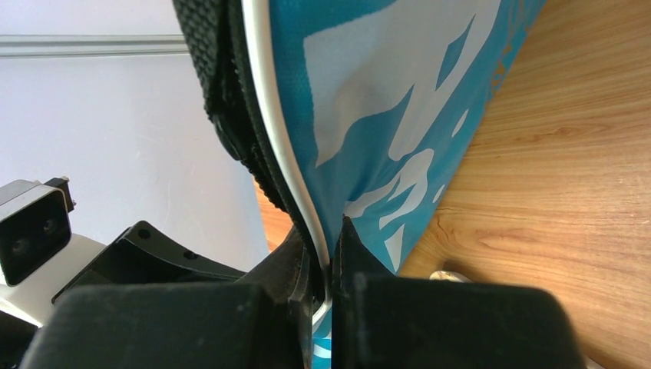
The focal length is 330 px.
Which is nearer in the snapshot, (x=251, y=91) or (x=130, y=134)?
(x=251, y=91)

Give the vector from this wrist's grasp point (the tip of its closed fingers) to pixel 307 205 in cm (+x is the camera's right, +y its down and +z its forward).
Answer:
(0.2, -1.2, -6.5)

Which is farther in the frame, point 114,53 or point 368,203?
point 114,53

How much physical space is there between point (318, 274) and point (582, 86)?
20.9 centimetres

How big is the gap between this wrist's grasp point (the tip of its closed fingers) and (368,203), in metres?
0.036

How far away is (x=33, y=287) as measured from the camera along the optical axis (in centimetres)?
17.3

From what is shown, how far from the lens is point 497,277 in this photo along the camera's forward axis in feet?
0.897

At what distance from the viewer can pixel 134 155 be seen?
2.209 ft

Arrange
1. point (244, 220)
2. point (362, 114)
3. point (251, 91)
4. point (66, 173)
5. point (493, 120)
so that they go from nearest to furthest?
1. point (251, 91)
2. point (362, 114)
3. point (493, 120)
4. point (66, 173)
5. point (244, 220)

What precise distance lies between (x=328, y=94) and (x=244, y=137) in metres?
0.024

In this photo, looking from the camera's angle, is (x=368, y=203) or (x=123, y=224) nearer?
(x=368, y=203)

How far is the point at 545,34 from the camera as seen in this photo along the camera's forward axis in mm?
205

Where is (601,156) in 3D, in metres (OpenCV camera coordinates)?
(0.167, -0.016, 0.195)

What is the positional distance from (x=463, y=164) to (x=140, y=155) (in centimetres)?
64.0

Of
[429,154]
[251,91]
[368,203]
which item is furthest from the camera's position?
[429,154]

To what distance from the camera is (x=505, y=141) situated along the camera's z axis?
242 mm

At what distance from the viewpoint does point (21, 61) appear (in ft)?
1.912

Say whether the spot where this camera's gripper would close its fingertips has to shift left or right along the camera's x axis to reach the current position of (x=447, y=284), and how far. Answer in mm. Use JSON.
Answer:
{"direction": "right", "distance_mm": 19}

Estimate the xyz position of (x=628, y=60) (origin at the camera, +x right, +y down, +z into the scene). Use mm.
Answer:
(165, -66, 176)

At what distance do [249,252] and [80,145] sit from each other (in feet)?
1.354

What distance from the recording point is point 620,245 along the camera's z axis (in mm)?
197

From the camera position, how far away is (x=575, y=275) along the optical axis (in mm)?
222

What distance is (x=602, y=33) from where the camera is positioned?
0.599 feet

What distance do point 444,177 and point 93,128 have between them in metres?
0.668

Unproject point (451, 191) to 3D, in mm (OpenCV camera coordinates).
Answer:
(116, 7, 293)

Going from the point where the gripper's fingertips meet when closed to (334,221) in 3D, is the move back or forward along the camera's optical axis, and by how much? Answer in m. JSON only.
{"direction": "back", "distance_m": 0.043}
